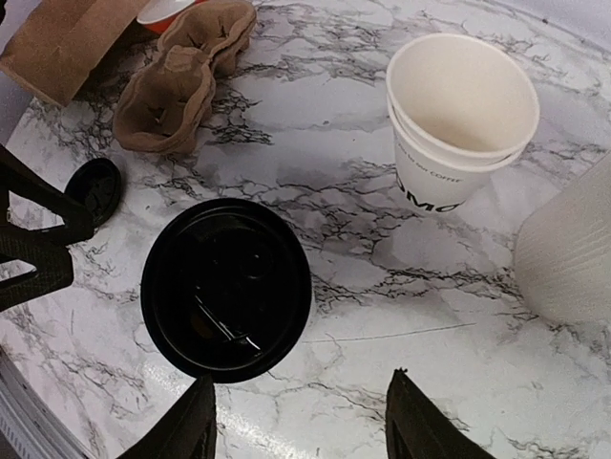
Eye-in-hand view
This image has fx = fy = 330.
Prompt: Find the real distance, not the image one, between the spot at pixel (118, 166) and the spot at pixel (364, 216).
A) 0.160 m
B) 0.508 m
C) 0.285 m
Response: C

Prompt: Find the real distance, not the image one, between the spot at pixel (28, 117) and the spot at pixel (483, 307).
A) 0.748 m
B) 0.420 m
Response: A

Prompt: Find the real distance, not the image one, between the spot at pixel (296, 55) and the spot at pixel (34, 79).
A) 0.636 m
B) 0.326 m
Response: B

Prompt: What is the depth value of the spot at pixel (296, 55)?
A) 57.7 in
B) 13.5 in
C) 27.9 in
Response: B

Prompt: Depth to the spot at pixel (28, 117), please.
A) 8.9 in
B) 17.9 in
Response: B

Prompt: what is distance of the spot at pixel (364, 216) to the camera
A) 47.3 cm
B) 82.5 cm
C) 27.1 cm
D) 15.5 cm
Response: C

